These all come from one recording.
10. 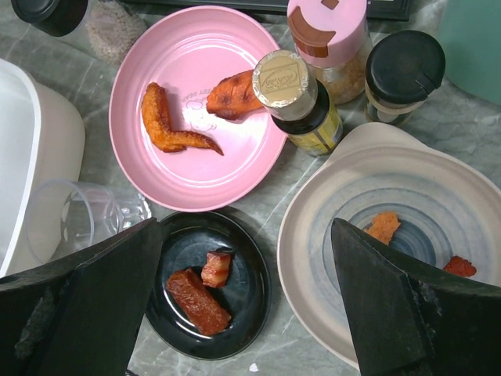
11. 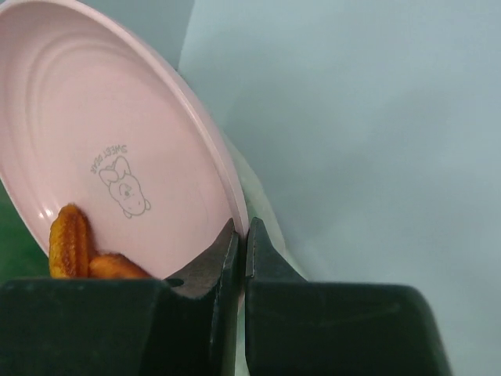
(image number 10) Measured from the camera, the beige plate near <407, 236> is 0.254 metres away.
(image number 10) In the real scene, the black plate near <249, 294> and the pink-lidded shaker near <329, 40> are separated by 0.232 metres, point to point.
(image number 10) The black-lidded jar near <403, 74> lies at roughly 0.169 metres from the camera.
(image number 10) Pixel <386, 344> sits 0.084 metres from the camera.
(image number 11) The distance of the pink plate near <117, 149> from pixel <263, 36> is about 0.271 metres.
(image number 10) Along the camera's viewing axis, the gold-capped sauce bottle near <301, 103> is 0.148 metres out.
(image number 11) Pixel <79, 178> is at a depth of 0.199 metres.
